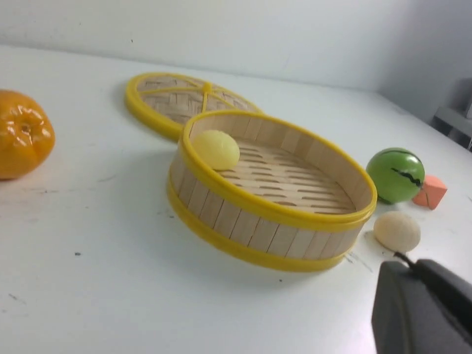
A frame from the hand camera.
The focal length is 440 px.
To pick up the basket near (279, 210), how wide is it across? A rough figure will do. 20 cm.
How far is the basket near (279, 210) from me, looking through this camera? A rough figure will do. 39 cm.
